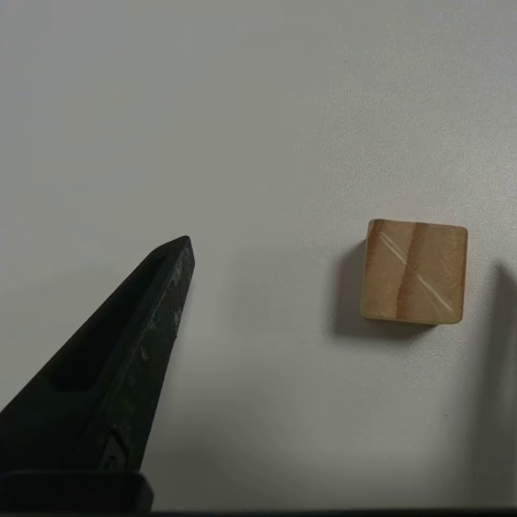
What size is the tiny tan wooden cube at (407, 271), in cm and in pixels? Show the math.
Real span ≈ 2.5 cm
Edges: (364, 268), (465, 277)
Span in the image = sqrt((465 - 364)^2 + (277 - 268)^2) = 101 px
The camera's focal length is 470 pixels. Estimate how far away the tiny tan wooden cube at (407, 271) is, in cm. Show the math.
Depth = focal length * real span / span in the image = 470 * 2.5 / 101 = 11.6 cm
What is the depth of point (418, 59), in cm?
15.1
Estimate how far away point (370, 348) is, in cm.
13.9
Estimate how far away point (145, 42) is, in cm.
15.8
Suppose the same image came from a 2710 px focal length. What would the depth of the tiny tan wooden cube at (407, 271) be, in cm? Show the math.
Depth = focal length * real span / span in the image = 2710 * 2.5 / 101 = 67.1 cm
